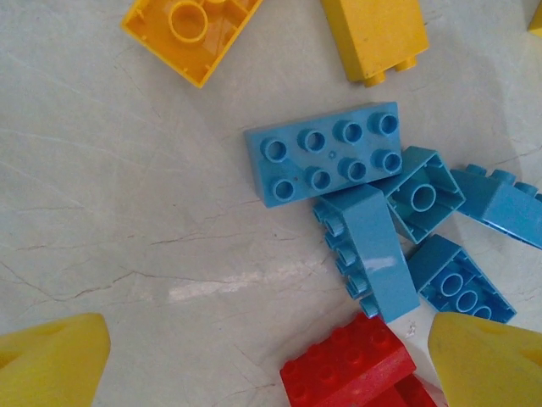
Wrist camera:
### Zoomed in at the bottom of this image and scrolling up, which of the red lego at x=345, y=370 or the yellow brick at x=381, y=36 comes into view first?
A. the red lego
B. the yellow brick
A

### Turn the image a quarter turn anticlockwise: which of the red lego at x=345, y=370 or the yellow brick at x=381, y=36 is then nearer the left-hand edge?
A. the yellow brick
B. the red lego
A

